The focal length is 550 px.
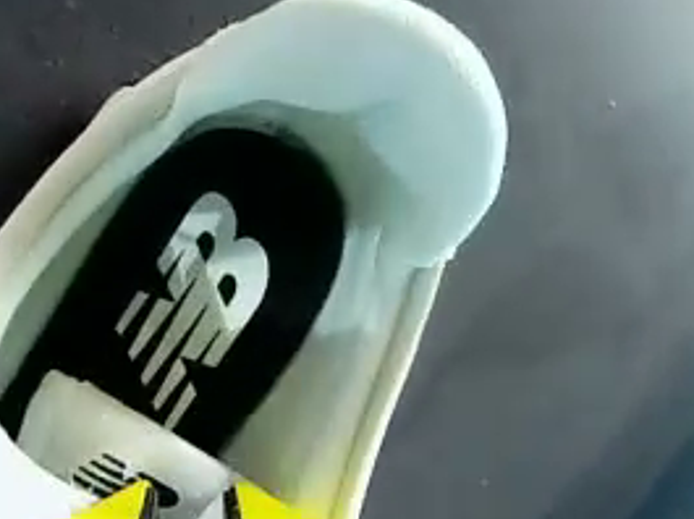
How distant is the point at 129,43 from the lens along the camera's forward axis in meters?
0.167

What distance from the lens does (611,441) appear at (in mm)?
266

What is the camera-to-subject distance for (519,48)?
0.239 m

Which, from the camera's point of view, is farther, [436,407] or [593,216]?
[593,216]

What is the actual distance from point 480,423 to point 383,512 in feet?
0.181

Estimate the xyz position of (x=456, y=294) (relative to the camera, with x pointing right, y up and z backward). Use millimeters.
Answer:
(45, -14, -218)

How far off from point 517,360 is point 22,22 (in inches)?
9.27

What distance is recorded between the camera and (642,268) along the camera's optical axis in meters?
0.275

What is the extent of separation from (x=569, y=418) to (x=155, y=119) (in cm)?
24.0

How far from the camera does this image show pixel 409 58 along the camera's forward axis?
2.80 inches

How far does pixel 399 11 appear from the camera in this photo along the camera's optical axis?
67 millimetres

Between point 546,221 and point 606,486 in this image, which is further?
point 606,486

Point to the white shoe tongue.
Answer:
(79, 428)

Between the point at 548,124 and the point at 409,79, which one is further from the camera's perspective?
the point at 548,124

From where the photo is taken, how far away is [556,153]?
0.805ft

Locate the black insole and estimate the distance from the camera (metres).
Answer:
(195,294), 0.139 metres

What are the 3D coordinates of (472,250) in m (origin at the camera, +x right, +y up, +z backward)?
(0.052, 0.004, -0.222)

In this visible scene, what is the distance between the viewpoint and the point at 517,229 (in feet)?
0.764

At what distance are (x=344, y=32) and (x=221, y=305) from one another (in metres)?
0.090
